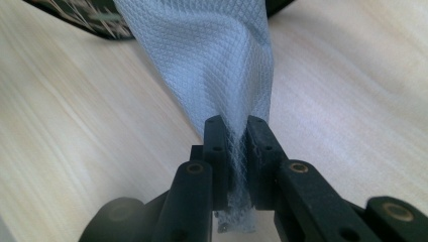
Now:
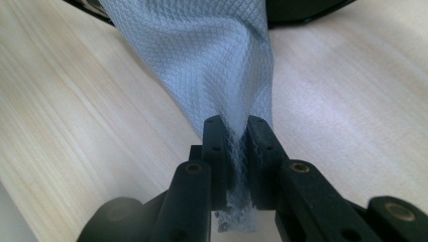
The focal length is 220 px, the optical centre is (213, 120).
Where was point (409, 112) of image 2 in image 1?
[345, 98]
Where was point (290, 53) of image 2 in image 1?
hidden
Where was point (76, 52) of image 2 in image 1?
[55, 58]
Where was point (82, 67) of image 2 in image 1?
[60, 70]
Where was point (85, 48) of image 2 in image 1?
[63, 54]
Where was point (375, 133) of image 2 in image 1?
[318, 118]
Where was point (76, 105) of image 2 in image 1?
[54, 105]
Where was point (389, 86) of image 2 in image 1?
[328, 76]
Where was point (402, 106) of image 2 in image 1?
[339, 93]
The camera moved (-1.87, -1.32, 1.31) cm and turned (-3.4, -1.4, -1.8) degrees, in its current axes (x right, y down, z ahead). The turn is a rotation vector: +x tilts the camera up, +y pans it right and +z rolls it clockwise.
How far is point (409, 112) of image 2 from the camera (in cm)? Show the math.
Same point in image 1: (345, 98)
Lens distortion: small
Corrected for the turn = (345, 98) rotated by (3.4, 1.4, 1.8) degrees = (354, 89)
Parallax in x = 354 - 409 = -55 px
Pixels from centre = 354 - 213 = 141 px
Depth = (focal length * move right - pixels from centre * move ahead) / parallax = (220 * (-1.87) - 141 * 1.31) / (-55) = (-411.4 - 184.71) / (-55) = -596.11 / (-55) = 10.8 cm
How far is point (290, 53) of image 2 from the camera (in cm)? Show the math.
Same point in image 1: hidden, so can't triangulate
Estimated depth ~ 12.1 cm
